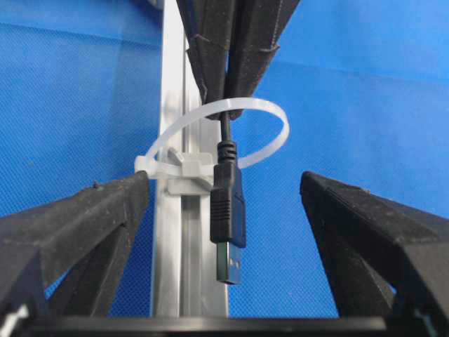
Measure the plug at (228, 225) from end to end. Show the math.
Actual size ≈ 5.0 cm
Opposite edges: (228, 140), (228, 283)
Size in pixels = 283 − 140 = 143 px
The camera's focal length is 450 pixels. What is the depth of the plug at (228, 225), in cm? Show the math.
Distance = focal length × actual size ÷ size in pixels = 450 × 5.0 ÷ 143 = 15.7 cm
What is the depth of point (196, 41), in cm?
15.5
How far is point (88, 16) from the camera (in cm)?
26.9
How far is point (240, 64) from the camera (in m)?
0.16
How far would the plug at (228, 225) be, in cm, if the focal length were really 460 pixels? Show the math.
Distance = focal length × actual size ÷ size in pixels = 460 × 5.0 ÷ 143 = 16.1 cm
